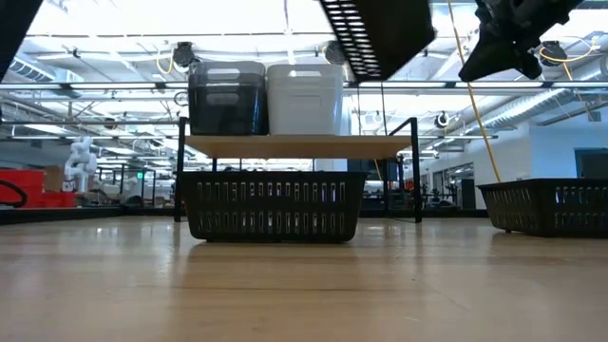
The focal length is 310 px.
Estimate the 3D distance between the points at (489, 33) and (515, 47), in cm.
4.9
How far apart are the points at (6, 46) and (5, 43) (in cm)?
0.4
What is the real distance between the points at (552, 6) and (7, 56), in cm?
72.1
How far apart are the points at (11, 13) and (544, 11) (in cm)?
69.2
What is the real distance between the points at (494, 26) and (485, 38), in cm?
2.5
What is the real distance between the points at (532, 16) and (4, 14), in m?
0.682
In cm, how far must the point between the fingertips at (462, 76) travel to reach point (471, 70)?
1.8
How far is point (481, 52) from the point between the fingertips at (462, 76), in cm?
4.3
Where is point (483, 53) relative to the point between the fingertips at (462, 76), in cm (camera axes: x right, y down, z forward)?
1.4, -2.4, -3.5
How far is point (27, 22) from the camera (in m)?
0.398
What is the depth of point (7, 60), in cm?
39.3
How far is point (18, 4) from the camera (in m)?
0.381
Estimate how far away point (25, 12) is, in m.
0.392
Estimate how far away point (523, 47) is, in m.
0.468
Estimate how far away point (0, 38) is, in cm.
37.7
